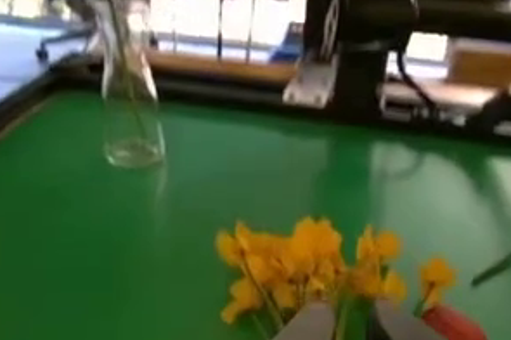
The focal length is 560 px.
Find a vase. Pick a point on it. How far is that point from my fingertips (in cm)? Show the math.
Where the fingertips would meet: pixel (339, 327), depth: about 11.0 cm
Vase: pixel (130, 108), depth: about 50.5 cm
Forward = object depth - fingertip depth = 50.5 - 11.0 = 39.5 cm
Right of the fingertips: about -15.2 cm
Down from the fingertips: about -12.8 cm
Total distance = sqrt(forward^2 + right^2 + down^2) = sqrt(39.5^2 + (-15.2)^2 + (-12.8)^2) = 44.2 cm
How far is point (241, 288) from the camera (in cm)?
37.4
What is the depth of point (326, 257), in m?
0.355
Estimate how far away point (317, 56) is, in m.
0.748
